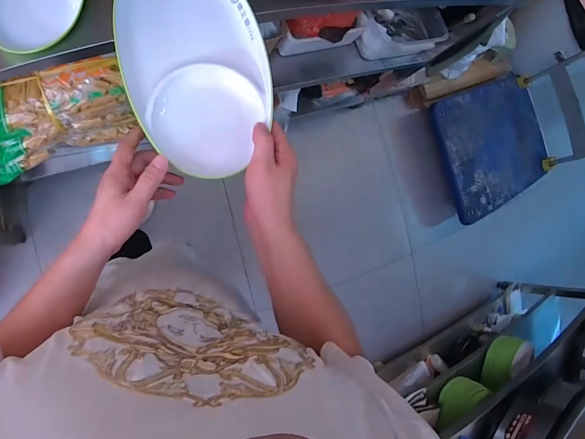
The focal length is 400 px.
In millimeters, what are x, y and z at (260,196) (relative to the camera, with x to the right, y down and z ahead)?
(-37, -27, 461)

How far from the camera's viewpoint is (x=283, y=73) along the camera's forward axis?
106.6 cm

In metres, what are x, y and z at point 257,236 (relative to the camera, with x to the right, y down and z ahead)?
(-0.042, 0.021, 0.484)

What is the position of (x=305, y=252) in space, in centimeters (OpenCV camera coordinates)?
(1.7, 4.1, 48.5)

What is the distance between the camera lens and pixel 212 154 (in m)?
0.46

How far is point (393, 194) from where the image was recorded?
1.87 m

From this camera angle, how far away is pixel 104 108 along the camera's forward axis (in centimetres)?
73.1

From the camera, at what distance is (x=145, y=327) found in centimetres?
31.8

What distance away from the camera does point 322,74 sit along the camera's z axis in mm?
1201

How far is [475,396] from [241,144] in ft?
4.10

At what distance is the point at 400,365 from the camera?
1.73 m

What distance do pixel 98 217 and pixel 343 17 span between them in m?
0.85

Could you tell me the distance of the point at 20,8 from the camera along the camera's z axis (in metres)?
0.40

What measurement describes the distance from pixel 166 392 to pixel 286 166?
0.980 feet

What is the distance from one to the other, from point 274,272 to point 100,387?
0.912 feet

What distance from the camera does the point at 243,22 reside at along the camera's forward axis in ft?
1.67
